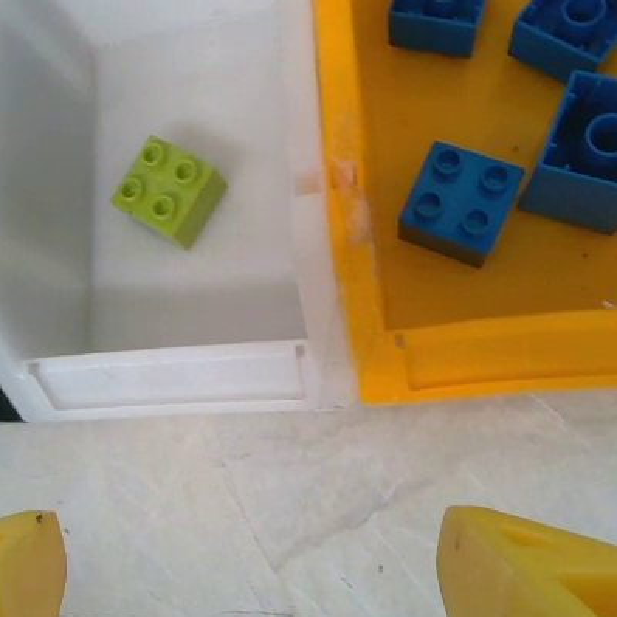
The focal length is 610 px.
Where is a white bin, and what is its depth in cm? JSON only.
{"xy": [96, 45], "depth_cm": 27.6}
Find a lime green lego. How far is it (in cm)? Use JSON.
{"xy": [172, 189], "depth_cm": 23.4}
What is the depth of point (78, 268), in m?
0.25
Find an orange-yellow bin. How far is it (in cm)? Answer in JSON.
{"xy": [579, 324], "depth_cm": 16.5}
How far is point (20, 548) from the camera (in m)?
0.08
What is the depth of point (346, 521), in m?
0.21
